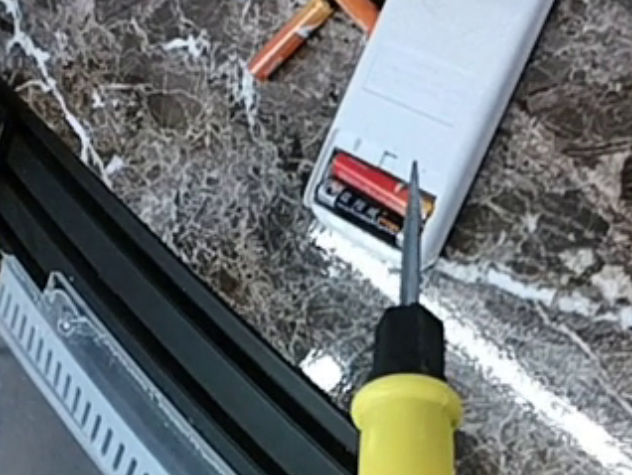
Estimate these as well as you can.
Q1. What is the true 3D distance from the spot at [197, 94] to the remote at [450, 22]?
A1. 133 mm.

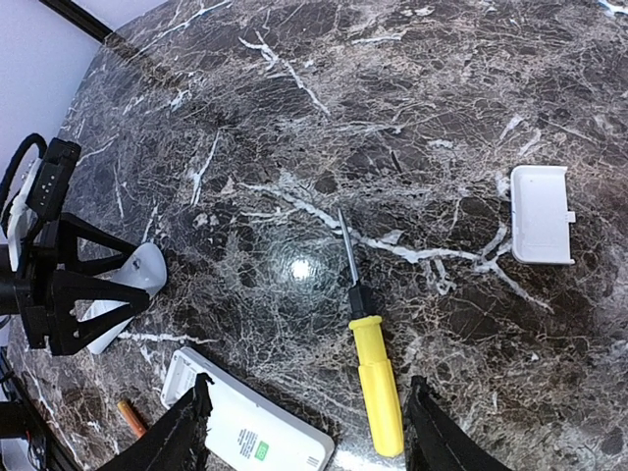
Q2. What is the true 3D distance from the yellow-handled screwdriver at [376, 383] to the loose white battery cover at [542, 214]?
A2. 130 mm.

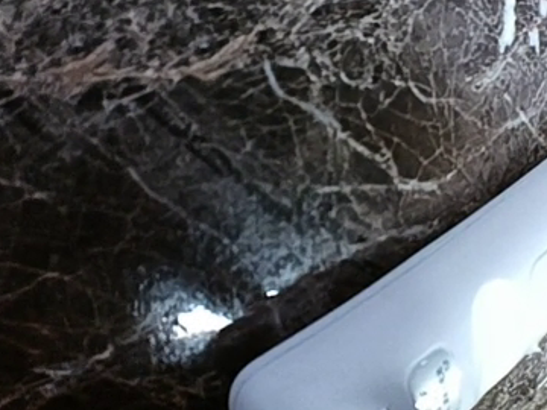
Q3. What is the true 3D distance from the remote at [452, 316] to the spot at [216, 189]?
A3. 53 mm.

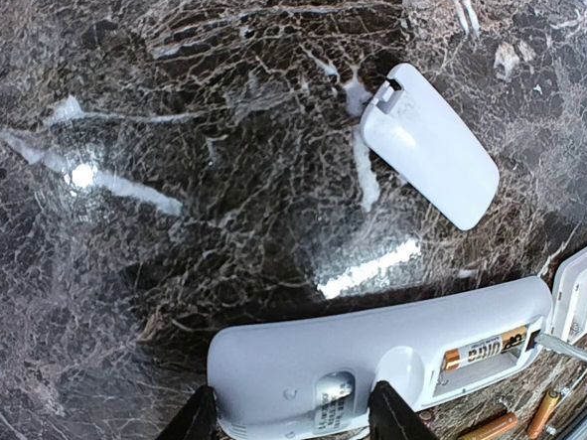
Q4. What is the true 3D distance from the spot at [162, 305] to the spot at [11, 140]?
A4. 65 mm.

